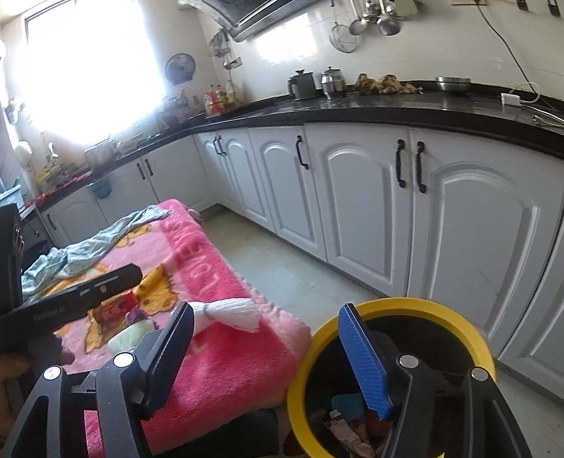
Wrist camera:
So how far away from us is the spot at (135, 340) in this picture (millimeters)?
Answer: 290 millimeters
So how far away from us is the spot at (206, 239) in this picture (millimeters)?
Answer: 581 millimeters
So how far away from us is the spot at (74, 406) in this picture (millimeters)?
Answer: 57 millimeters
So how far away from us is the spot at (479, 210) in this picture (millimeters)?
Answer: 467 millimeters
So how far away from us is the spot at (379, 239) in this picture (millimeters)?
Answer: 807 millimeters
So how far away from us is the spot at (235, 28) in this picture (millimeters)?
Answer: 1468 millimeters
